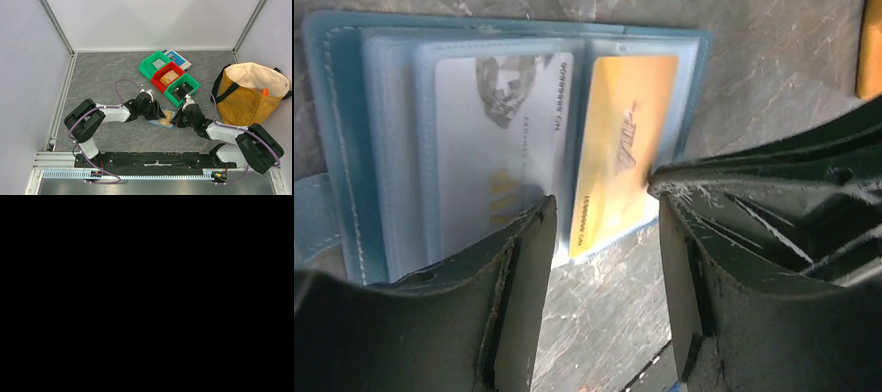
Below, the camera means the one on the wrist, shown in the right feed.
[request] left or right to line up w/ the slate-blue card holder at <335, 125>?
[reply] left
